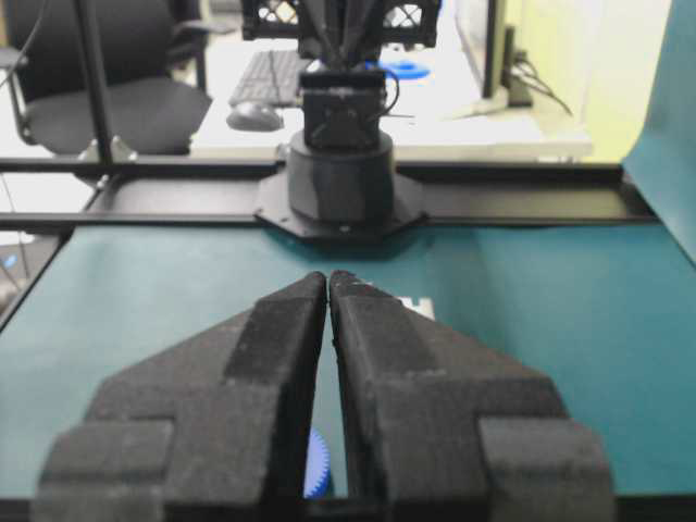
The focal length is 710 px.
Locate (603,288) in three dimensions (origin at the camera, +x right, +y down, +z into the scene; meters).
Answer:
(0.267, 0.018, 0.726)

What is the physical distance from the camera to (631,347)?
63.8 cm

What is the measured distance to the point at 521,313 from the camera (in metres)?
0.684

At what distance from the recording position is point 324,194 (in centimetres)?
77.4

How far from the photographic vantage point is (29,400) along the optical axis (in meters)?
0.566

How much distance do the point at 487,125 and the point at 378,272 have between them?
0.546 metres

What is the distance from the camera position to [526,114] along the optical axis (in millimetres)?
1247

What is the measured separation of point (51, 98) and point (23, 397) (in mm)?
1772

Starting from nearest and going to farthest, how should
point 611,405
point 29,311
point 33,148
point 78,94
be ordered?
1. point 611,405
2. point 29,311
3. point 33,148
4. point 78,94

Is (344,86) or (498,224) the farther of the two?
(498,224)

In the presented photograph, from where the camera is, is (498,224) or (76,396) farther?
(498,224)

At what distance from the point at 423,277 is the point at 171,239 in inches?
11.51

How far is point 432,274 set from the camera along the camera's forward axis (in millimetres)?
747

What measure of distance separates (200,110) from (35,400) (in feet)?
4.894

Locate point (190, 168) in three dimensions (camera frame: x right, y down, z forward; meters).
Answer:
(-0.210, -0.142, 0.971)

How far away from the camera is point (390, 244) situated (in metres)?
0.806

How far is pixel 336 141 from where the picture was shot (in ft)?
2.433

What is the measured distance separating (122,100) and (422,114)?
112.1cm

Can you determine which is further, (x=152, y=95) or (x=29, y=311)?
(x=152, y=95)

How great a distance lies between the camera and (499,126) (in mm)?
1186

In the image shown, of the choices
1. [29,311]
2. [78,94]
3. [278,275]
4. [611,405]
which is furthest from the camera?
[78,94]

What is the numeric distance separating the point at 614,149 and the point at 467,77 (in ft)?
1.471

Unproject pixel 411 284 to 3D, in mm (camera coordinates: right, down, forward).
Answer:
(70, 14, 729)
